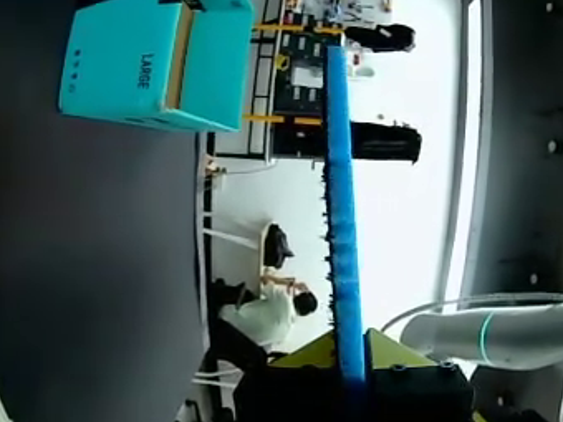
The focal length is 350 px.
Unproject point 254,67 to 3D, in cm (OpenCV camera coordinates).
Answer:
(-29.6, -132.1, 306.1)

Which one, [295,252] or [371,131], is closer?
[371,131]

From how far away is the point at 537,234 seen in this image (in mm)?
2707

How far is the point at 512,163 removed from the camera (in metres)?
2.668

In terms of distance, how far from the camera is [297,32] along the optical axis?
8.421ft

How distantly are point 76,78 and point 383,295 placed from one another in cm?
336.4

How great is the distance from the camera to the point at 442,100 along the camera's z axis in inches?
119.32

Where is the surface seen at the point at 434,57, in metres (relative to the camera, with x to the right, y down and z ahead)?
(1.457, -1.538, 2.973)

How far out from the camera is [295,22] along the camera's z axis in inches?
100.34

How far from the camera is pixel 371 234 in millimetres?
3222

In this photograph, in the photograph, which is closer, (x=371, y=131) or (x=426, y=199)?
(x=371, y=131)

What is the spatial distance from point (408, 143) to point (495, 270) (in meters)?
1.678

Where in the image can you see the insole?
(341,206)

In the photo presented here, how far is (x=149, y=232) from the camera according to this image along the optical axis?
68.0cm

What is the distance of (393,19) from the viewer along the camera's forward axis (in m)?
2.941

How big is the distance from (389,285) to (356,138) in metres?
1.731

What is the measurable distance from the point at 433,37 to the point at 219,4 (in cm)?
308.9

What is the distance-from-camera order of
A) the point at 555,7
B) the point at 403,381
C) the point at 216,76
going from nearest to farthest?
the point at 403,381, the point at 216,76, the point at 555,7
